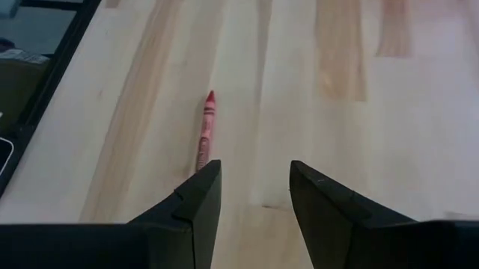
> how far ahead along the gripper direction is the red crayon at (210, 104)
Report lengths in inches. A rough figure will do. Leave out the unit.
4
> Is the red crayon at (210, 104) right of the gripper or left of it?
left
